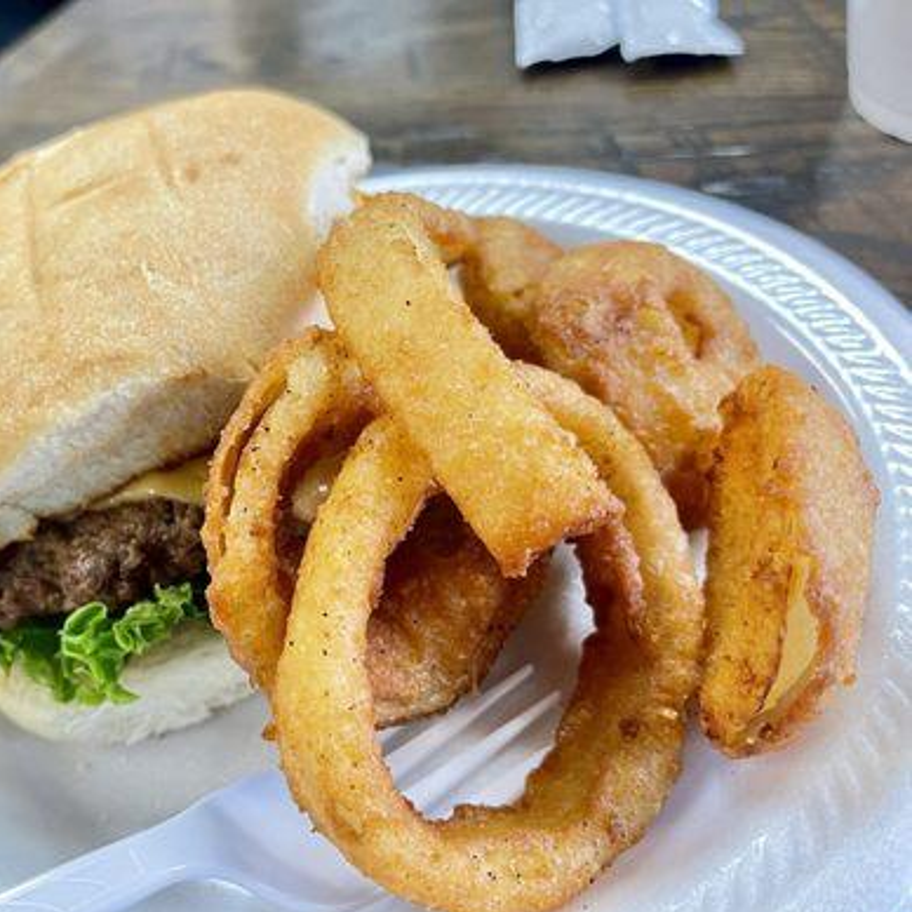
Operator: Any idea how wide the fried onion ring near 593,725 is? Use a full sentence.
Robot: A grasp on the fried onion ring near 593,725 requires a jaw opening of about 8.7 centimetres.
Operator: Between the beef patty near 90,560 and the fried onion ring near 593,725, how far is it? Use a full sentence.
Robot: The distance of the fried onion ring near 593,725 from the beef patty near 90,560 is about 10.2 centimetres.
Operator: In this picture, how far from the camera is the fried onion ring near 593,725? Use a full sentence.
Robot: Relative to the camera, the fried onion ring near 593,725 sits at a depth of 30.1 centimetres.
